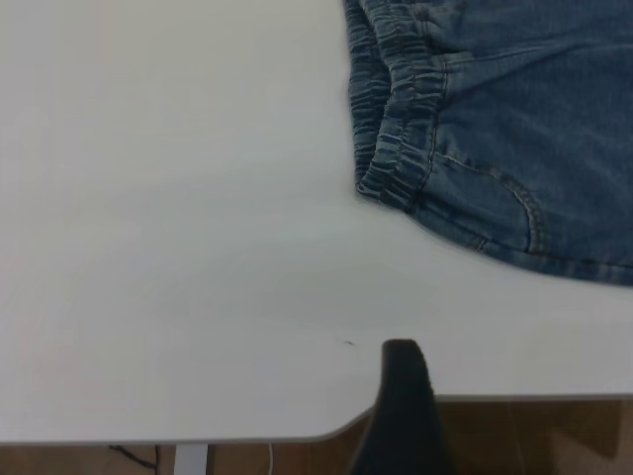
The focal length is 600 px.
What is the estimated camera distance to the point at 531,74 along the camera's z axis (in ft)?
1.595

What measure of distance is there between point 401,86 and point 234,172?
150 millimetres

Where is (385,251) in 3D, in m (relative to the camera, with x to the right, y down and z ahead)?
(0.045, 0.005, 0.443)

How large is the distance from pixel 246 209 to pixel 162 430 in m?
0.173

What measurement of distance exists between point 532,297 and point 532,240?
42mm

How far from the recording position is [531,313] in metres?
0.415

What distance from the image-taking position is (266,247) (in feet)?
1.473

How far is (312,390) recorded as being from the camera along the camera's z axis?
39.1 centimetres

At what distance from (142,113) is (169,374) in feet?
0.785

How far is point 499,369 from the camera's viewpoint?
394mm

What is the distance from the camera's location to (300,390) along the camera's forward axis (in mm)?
391

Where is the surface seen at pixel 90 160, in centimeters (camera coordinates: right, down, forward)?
(-19.0, -6.8, 49.8)

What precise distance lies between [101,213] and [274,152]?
0.143m

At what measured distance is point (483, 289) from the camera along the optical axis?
0.425m

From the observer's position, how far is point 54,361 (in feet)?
1.332

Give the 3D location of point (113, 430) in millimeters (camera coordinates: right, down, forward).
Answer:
(-131, 116, 380)

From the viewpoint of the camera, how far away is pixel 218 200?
47.3 centimetres

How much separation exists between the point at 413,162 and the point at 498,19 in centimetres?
15.5
